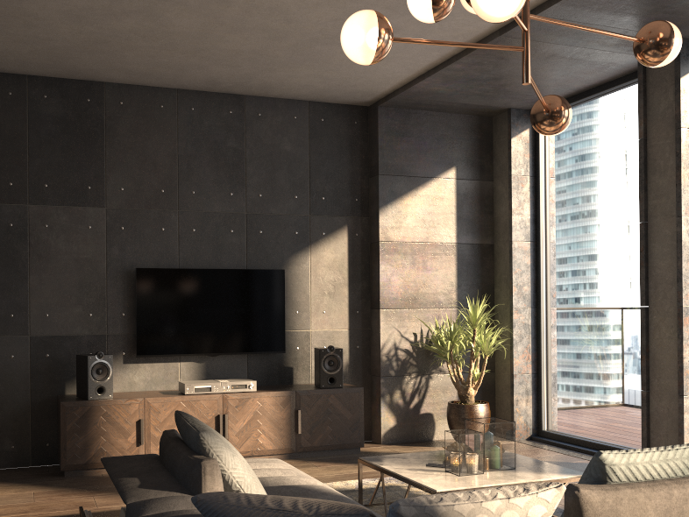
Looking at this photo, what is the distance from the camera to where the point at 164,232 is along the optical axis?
6.37 metres

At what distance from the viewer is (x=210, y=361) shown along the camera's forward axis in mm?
6447

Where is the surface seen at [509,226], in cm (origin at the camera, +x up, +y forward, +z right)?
(28, 711, 149)

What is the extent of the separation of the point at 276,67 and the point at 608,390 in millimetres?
3679

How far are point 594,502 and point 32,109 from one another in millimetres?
5296

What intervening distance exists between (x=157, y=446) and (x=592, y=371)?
11.8 ft

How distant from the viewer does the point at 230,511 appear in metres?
2.03

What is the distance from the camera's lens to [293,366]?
6.73m

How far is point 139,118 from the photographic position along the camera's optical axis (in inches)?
250

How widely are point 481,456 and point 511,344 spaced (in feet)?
10.0

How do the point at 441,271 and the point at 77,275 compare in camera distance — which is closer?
the point at 77,275

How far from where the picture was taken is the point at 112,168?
6.24m

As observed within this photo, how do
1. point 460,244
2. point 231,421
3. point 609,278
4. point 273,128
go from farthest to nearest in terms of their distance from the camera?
point 460,244, point 273,128, point 609,278, point 231,421

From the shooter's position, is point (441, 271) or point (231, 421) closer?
point (231, 421)

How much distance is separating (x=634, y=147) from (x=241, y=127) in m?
3.18

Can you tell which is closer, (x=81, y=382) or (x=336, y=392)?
(x=81, y=382)

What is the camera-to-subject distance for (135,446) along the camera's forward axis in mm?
5650

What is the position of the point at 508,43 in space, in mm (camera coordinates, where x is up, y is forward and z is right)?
(1461, 5435, 1117)

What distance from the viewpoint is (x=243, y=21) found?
5049 millimetres

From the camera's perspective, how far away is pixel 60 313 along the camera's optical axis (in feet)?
19.7

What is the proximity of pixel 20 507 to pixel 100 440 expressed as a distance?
100cm

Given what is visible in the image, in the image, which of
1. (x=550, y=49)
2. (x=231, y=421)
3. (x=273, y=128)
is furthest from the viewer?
(x=273, y=128)

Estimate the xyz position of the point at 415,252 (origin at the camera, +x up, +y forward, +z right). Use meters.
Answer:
(0.05, 7.05, 0.64)
